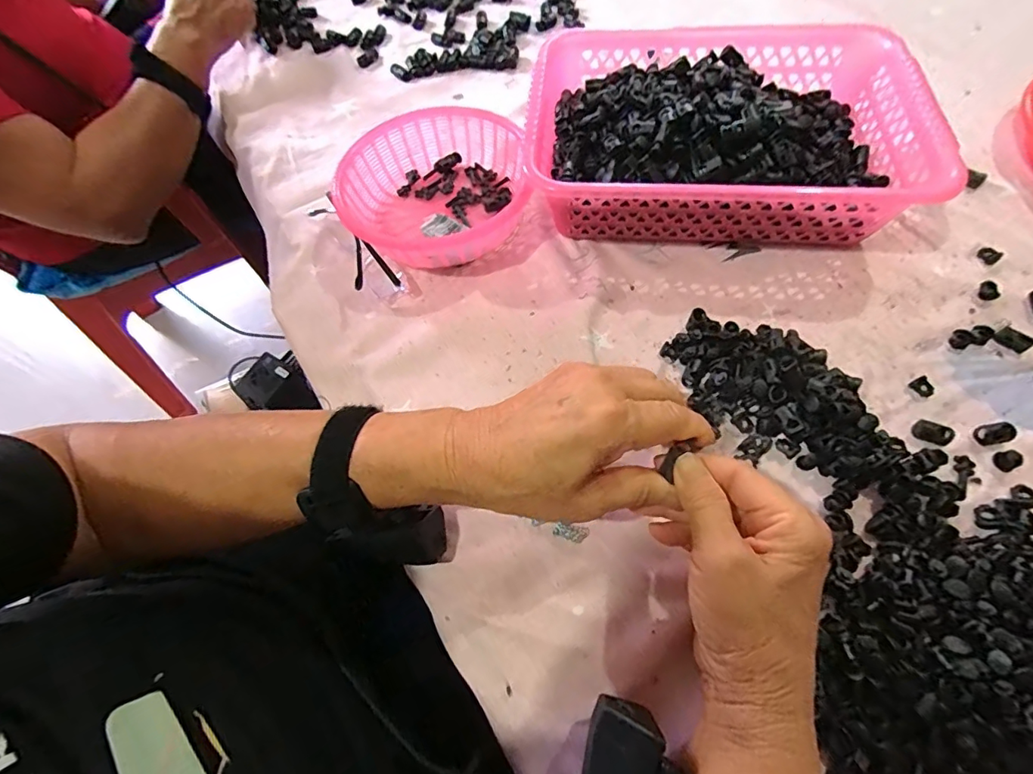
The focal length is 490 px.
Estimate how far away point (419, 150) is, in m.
0.40
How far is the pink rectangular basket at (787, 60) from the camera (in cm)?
41.9
